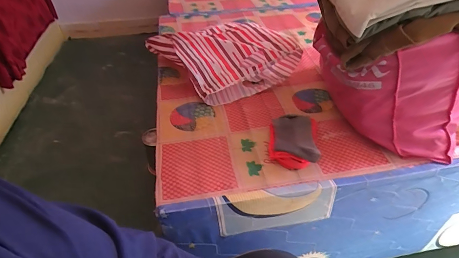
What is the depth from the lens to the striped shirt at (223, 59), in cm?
85.8
